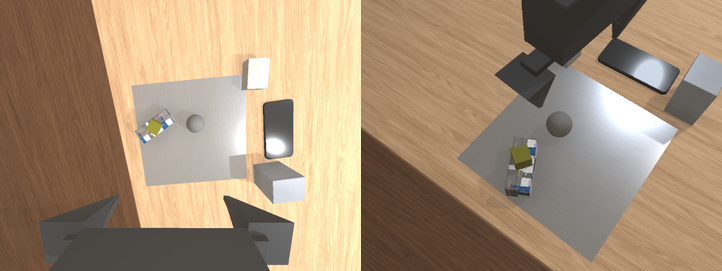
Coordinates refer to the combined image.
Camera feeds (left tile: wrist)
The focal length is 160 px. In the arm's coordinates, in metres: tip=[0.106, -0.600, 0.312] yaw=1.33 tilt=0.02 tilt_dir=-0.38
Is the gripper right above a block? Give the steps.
Block: at (154, 127)
Going straight down, the gripper lands at: (177, 141)
Gap right in the image: about -0.047 m
Gap up in the image: about 0.046 m
Image right, in the arm's axes = (cos(yaw), sin(yaw)) = (cos(1.33), sin(1.33)) = (0.238, 0.971)
Image up, in the arm's axes = (-sin(yaw), cos(yaw)) = (-0.971, 0.238)
Move = gap right * image right + gap up * image up = -0.047 * (0.238, 0.971) + 0.046 * (-0.971, 0.238) = (-0.056, -0.035) m
Goal = tip + move = (0.106, -0.600) + (-0.056, -0.035) = (0.050, -0.635) m
Distance to move = sqrt((-0.056)^2 + (-0.035)^2) = 0.066 m
Lined up (within 0.02 m)? 0.066 >= 0.02, so no
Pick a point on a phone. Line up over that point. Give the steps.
Phone: at (278, 129)
Going straight down, the gripper lands at: (177, 141)
Gap right in the image: about 0.243 m
Gap up in the image: about 0.033 m
Image right, in the arm's axes = (cos(yaw), sin(yaw)) = (cos(1.33), sin(1.33)) = (0.238, 0.971)
Image up, in the arm's axes = (-sin(yaw), cos(yaw)) = (-0.971, 0.238)
Move = gap right * image right + gap up * image up = 0.243 * (0.238, 0.971) + 0.033 * (-0.971, 0.238) = (0.026, 0.244) m
Goal = tip + move = (0.106, -0.600) + (0.026, 0.244) = (0.132, -0.356) m
Distance to move = sqrt(0.026^2 + 0.244^2) = 0.245 m
Lined up to begin with (within 0.02 m)? 0.245 >= 0.02, so no
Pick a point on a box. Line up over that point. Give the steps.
Box: at (159, 118)
Going straight down, the gripper lands at: (177, 141)
Gap right in the image: about -0.039 m
Gap up in the image: about 0.061 m
Image right, in the arm's axes = (cos(yaw), sin(yaw)) = (cos(1.33), sin(1.33)) = (0.238, 0.971)
Image up, in the arm's axes = (-sin(yaw), cos(yaw)) = (-0.971, 0.238)
Move = gap right * image right + gap up * image up = -0.039 * (0.238, 0.971) + 0.061 * (-0.971, 0.238) = (-0.069, -0.023) m
Goal = tip + move = (0.106, -0.600) + (-0.069, -0.023) = (0.037, -0.623) m
Distance to move = sqrt((-0.069)^2 + (-0.023)^2) = 0.073 m
Lined up to begin with (within 0.02 m)? 0.073 >= 0.02, so no
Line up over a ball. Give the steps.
Ball: at (195, 123)
Going straight down, the gripper lands at: (177, 141)
Gap right in the image: about 0.040 m
Gap up in the image: about 0.051 m
Image right, in the arm's axes = (cos(yaw), sin(yaw)) = (cos(1.33), sin(1.33)) = (0.238, 0.971)
Image up, in the arm's axes = (-sin(yaw), cos(yaw)) = (-0.971, 0.238)
Move = gap right * image right + gap up * image up = 0.040 * (0.238, 0.971) + 0.051 * (-0.971, 0.238) = (-0.040, 0.051) m
Goal = tip + move = (0.106, -0.600) + (-0.040, 0.051) = (0.066, -0.549) m
Distance to move = sqrt((-0.040)^2 + 0.051^2) = 0.065 m
Lined up to begin with (within 0.02 m)? 0.065 >= 0.02, so no
